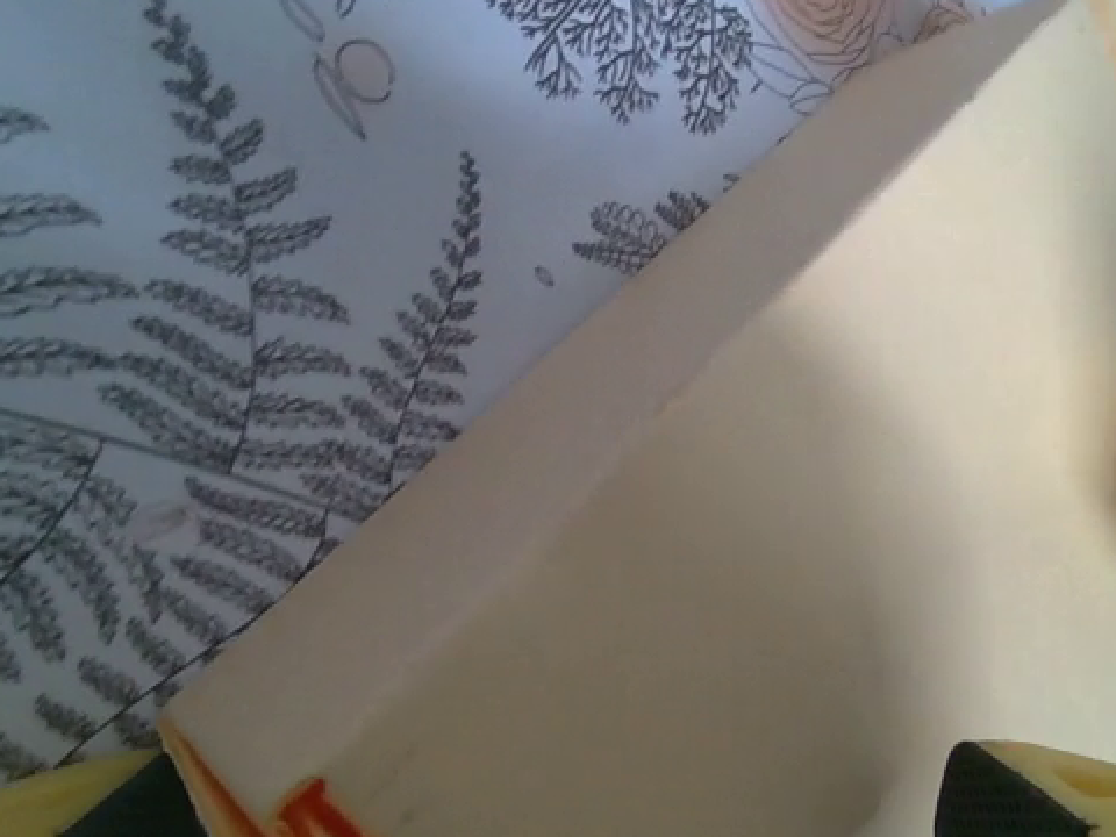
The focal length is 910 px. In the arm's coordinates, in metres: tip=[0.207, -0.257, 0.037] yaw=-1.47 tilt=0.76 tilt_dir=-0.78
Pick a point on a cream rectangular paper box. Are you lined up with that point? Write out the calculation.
Cream rectangular paper box: pixel (596, 733)
Where the gripper would land, going straight down: (571, 786)
Offset right in the image ≈ -0.006 m (measured parallel to the ground, though from here the point appears right of the landing spot)
Offset up in the image ≈ 0.010 m
Image right, in the arm's axes = (cos(yaw), sin(yaw)) = (cos(-1.47), sin(-1.47)) = (0.101, -0.995)
Image up, in the arm's axes = (-sin(yaw), cos(yaw)) = (0.995, 0.101)
Move = offset right × image right + offset up × image up = -0.006 × (0.101, -0.995) + 0.010 × (0.995, 0.101) = (0.009, 0.007) m
Target = tip + move = (0.207, -0.257) + (0.009, 0.007) = (0.216, -0.250) m
Length of the move = √(0.009² + 0.007²) = 0.011 m
Lined up (within 0.02 m)? 0.011 < 0.02, so yes
